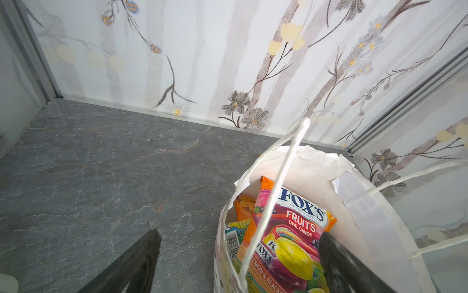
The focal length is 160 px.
**Question:** Horizontally speaking, is the bag located at (316, 168) right of the tool tip? Answer in JSON.
**Answer:** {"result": true}

**Question:** Would the bag located at (316, 168) remain out ahead of the end effector after it moves 20cm forward? Answer in JSON.
**Answer:** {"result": false}

